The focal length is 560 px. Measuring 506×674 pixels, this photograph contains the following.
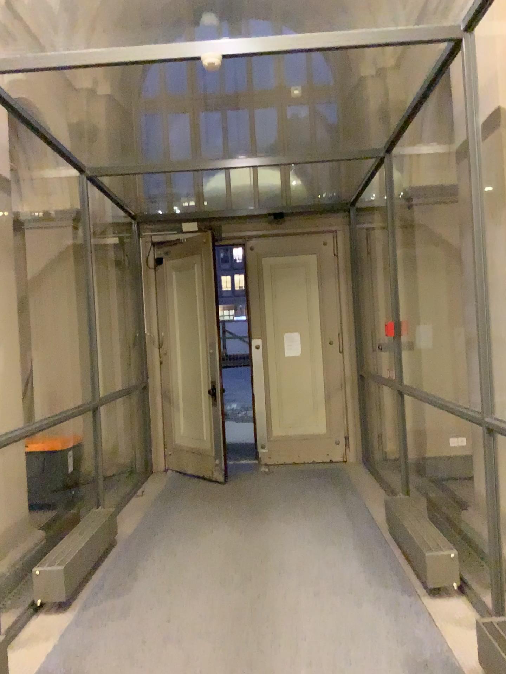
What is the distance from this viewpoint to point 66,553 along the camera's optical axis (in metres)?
3.65

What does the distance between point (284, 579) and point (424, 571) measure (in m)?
0.88

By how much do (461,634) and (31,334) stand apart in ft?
12.0

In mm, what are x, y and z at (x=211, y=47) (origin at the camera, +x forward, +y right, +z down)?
(3006, -220, -1516)

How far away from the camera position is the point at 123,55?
3.04 metres

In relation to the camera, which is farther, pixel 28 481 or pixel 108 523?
pixel 28 481

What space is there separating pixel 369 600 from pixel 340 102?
3306 mm

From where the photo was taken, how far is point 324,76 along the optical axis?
3590 mm

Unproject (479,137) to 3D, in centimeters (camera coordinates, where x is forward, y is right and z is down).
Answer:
(303, 123, -104)

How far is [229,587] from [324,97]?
3.34 m

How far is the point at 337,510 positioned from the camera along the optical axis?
4.91 metres

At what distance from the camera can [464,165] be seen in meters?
2.99

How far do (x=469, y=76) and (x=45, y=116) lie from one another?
272cm

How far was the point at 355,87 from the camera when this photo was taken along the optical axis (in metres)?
3.77

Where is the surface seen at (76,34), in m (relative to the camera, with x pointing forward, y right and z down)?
(2.98, -0.93, -1.57)

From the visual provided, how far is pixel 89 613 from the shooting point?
130 inches

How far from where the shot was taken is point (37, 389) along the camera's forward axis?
183 inches

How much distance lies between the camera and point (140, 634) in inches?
120

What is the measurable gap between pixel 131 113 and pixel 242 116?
0.82m
